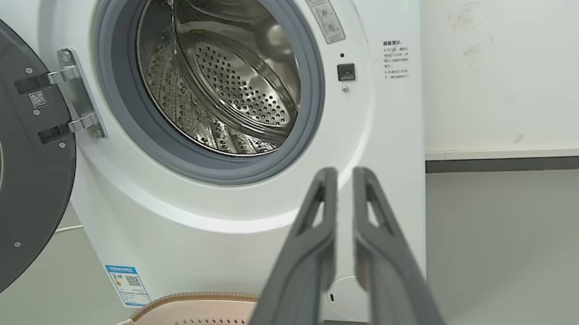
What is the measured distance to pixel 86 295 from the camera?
947 mm

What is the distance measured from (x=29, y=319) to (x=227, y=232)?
23.46 inches

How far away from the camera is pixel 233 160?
648mm

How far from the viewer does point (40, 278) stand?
104.5 centimetres

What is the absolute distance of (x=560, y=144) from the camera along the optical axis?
3.274ft

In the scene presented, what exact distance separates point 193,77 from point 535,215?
91.9 cm

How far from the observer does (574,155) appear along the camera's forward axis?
39.34 inches

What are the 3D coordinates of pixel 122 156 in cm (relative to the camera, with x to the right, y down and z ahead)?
(-27.1, -1.1, 65.9)

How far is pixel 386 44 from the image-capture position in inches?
17.19

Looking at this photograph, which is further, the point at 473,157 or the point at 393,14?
the point at 473,157

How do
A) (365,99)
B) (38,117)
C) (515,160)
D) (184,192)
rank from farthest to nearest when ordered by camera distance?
(515,160) → (184,192) → (38,117) → (365,99)

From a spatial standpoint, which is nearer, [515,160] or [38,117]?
[38,117]

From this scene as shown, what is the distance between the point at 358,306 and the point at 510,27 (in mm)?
779

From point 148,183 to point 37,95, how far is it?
0.201 metres

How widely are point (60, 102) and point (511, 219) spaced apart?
955 millimetres

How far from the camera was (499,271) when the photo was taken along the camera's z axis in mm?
753

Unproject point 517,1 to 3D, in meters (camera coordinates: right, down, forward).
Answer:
(0.560, -0.401, 0.864)

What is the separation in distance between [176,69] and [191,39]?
80 millimetres

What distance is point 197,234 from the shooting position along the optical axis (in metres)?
0.669

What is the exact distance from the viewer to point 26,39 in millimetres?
578

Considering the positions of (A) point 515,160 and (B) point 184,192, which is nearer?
(B) point 184,192

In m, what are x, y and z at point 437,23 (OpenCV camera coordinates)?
(0.384, -0.366, 0.946)

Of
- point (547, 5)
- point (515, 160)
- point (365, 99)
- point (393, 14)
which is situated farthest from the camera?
point (515, 160)
